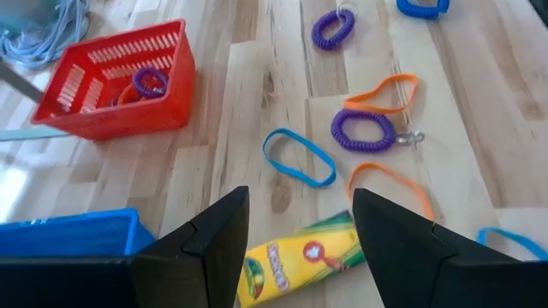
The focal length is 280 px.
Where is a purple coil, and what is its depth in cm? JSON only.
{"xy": [370, 146], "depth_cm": 23.2}
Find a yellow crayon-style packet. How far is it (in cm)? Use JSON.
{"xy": [306, 256], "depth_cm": 19.7}
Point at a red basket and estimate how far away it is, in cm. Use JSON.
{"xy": [101, 61], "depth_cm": 33.5}
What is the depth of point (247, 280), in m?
0.198
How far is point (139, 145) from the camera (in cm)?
30.0
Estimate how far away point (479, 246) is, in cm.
6.3
